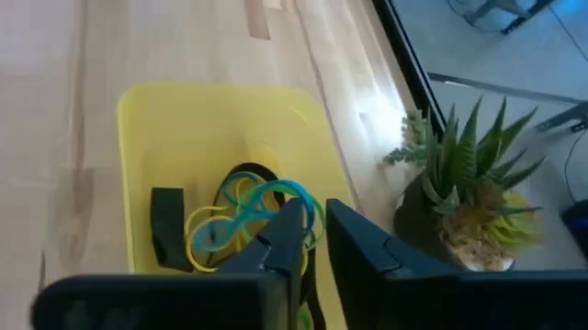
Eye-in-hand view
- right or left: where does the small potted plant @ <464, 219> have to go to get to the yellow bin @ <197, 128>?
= left
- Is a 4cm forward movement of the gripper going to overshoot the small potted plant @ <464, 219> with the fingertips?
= No
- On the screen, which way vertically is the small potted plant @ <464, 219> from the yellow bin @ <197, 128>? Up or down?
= down
